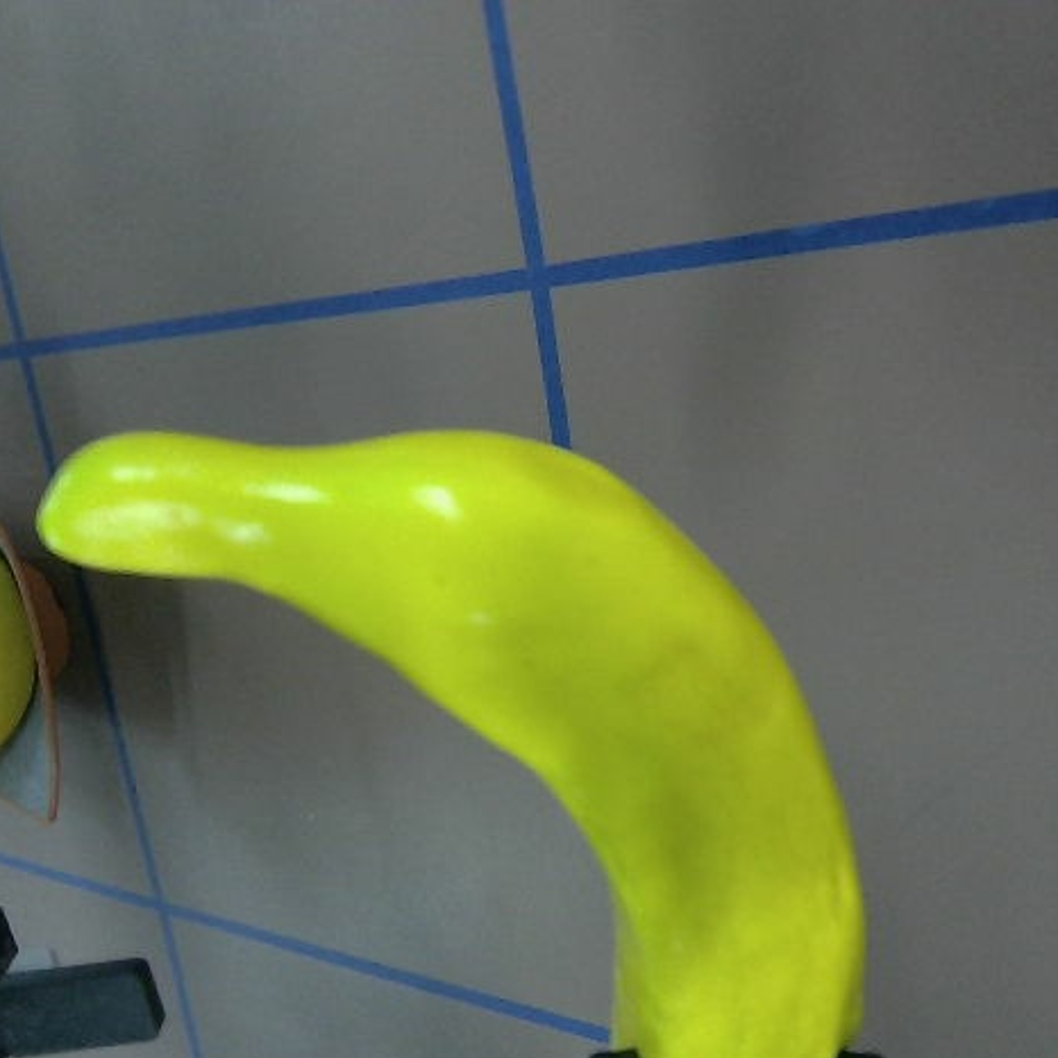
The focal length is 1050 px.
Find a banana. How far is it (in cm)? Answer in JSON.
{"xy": [521, 584], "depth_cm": 11.4}
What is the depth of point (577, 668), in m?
0.12
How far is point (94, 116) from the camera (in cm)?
57.4
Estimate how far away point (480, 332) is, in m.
0.48
